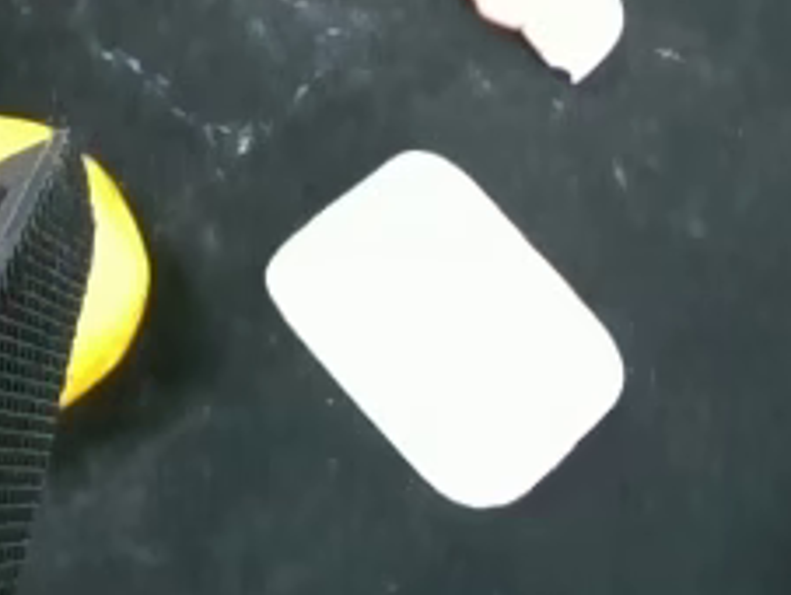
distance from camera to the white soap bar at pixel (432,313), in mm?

291 mm

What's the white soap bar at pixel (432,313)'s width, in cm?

8.7 cm

